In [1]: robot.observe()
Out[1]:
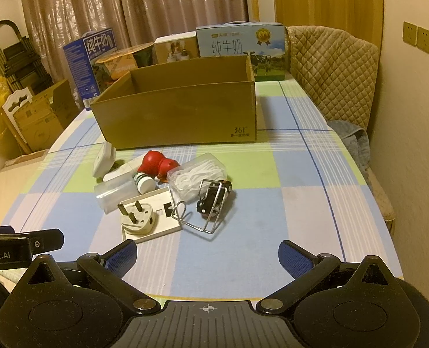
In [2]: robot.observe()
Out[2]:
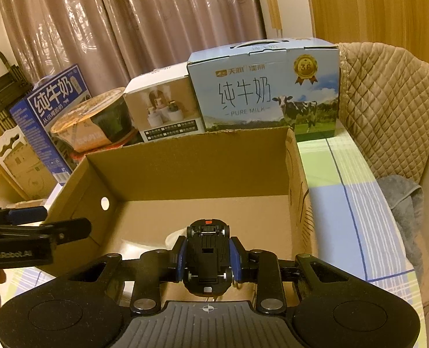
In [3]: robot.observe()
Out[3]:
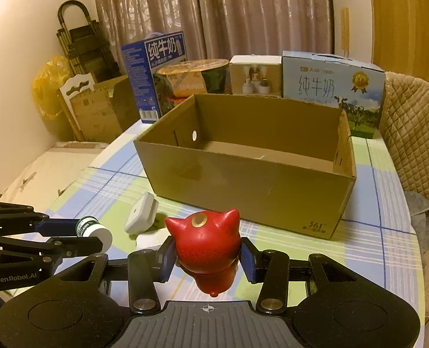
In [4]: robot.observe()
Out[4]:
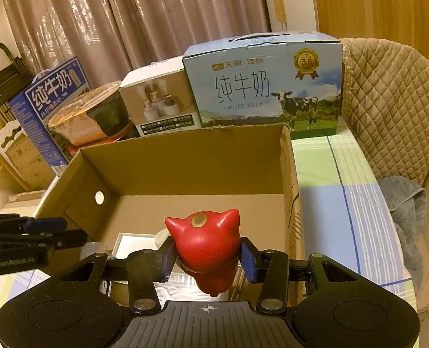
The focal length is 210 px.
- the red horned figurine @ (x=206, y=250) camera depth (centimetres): 11
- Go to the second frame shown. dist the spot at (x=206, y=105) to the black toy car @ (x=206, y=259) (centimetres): 30
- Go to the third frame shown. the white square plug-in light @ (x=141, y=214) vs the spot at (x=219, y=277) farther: white square plug-in light @ (x=141, y=214)
